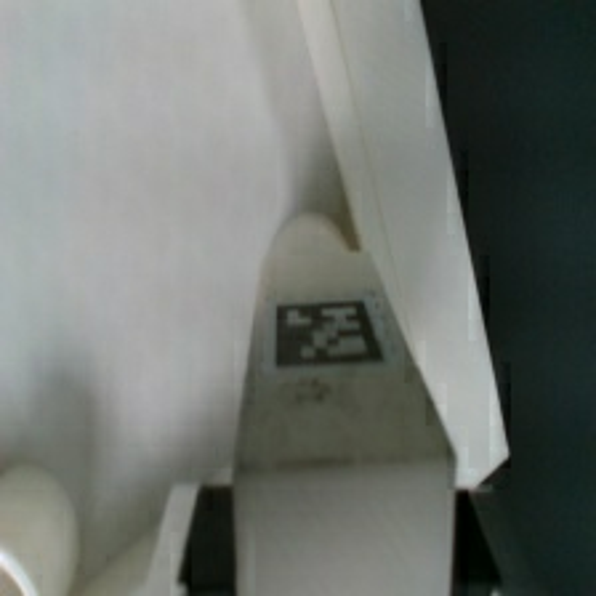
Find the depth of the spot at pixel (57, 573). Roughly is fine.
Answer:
14 cm
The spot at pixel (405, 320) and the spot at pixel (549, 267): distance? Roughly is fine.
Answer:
7 cm
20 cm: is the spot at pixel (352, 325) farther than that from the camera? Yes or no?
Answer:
No
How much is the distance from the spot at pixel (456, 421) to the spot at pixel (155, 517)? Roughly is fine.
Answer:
11 cm
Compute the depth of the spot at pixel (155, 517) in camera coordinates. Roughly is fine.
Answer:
16 cm
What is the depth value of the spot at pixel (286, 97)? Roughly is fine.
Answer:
14 cm
